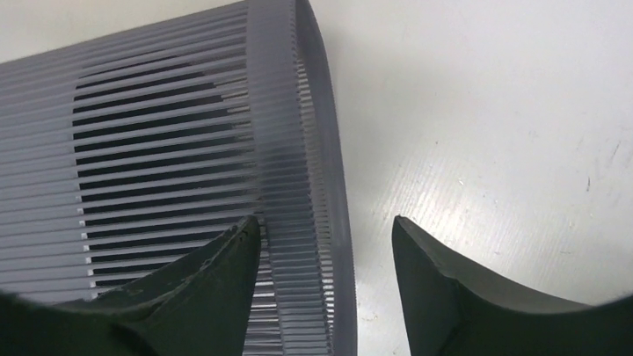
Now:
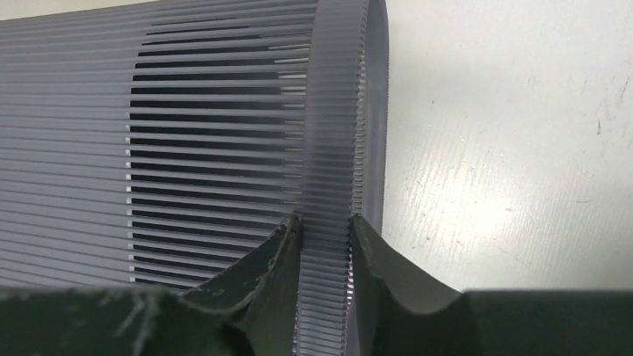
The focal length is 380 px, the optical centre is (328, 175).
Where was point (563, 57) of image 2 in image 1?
[563, 115]
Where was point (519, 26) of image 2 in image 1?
[525, 80]
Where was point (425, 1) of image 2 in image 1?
[440, 44]
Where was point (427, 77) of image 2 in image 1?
[433, 118]
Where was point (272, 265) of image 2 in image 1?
on the gripper
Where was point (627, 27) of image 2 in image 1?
[623, 95]
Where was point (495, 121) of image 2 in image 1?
[493, 168]
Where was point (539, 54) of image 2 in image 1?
[541, 109]
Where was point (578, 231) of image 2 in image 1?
[559, 280]
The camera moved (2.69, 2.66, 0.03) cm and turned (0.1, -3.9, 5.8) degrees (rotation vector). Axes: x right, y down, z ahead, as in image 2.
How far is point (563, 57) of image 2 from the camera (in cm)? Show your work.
Match in image 1: (563, 115)
Lens distortion: small
With the camera's turn undone = (563, 115) rotated by (-0.1, 3.9, -5.8) degrees = (593, 87)
Shift in x = 593 - 563 = 30 px
Pixels from centre = 593 - 328 = 265 px
Depth = (focal length * move right - pixels from centre * move ahead) / shift = (380 * 2.69 - 265 * 0.03) / 30 = (1022.2 - 7.95) / 30 = 1014.25 / 30 = 33.8 cm
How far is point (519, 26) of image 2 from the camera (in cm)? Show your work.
Match in image 1: (525, 80)
Lens distortion: small
With the camera's turn undone = (525, 80) rotated by (-0.1, 3.9, -5.8) degrees = (548, 56)
Shift in y = 56 - 26 = 30 px
Pixels from centre = 56 - 175 = -119 px
Depth = (focal length * move down - pixels from centre * move ahead) / shift = (380 * 2.66 - (-119) * 0.03) / 30 = (1010.8 - (-3.57)) / 30 = 1014.37 / 30 = 33.8 cm
